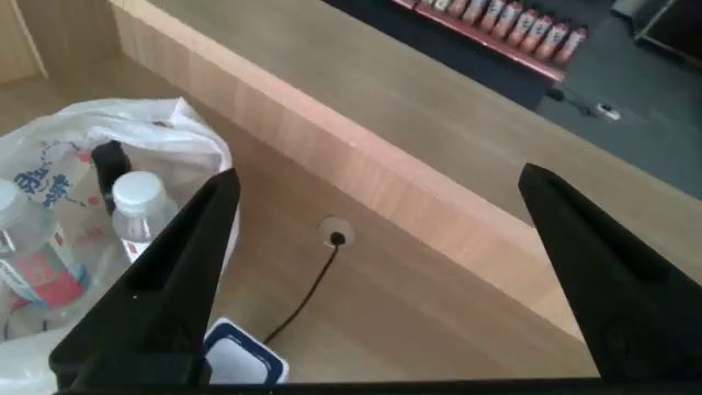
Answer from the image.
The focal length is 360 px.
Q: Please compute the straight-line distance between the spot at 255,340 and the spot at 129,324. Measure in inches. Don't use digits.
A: Fourteen inches.
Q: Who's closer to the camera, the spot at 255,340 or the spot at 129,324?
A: The spot at 129,324.
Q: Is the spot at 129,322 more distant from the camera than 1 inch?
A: Yes.
